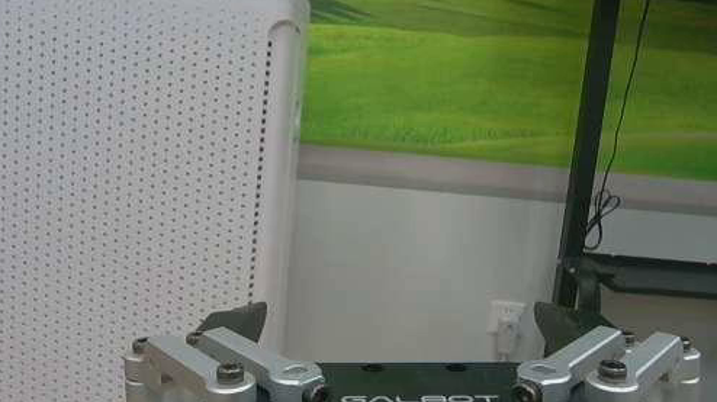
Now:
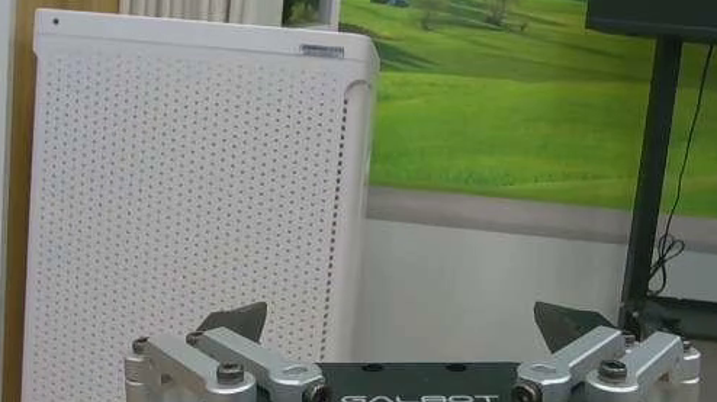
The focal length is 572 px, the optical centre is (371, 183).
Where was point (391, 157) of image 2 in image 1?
[325, 114]
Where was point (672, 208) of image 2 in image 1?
[608, 165]
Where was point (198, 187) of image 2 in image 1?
[106, 139]
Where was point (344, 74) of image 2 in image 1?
[268, 14]
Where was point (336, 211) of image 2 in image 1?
[261, 163]
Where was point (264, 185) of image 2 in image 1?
[181, 135]
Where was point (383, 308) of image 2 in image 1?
[319, 272]
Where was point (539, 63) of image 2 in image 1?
[477, 16]
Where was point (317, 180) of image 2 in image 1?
[239, 130]
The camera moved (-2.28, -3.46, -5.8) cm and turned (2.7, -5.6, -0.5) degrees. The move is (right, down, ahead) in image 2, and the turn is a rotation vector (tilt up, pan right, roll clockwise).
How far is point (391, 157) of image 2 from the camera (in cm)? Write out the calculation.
Match in image 1: (325, 114)
Lens distortion: small
With the camera's turn undone = (325, 114) rotated by (-2.7, 5.6, 0.5) degrees = (382, 141)
Parallax in y = 141 - 157 = -16 px
Pixels from centre = 141 - 183 = -42 px
Depth = (focal length · move down - pixels from centre · move ahead) / parallax = (572 · (-3.46) - (-42) · (-5.8)) / (-16) = (-1979.12 - 243.6) / (-16) = -2222.72 / (-16) = 138.9 cm
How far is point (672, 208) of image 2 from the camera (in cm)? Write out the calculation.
Match in image 1: (608, 165)
Lens distortion: small
With the camera's turn undone = (608, 165) rotated by (-2.7, 5.6, 0.5) degrees = (676, 194)
Parallax in y = 194 - 208 = -14 px
Pixels from centre = 194 - 183 = 11 px
Depth = (focal length · move down - pixels from centre · move ahead) / parallax = (572 · (-3.46) - 11 · (-5.8)) / (-14) = (-1979.12 - (-63.8)) / (-14) = -1915.32 / (-14) = 136.8 cm
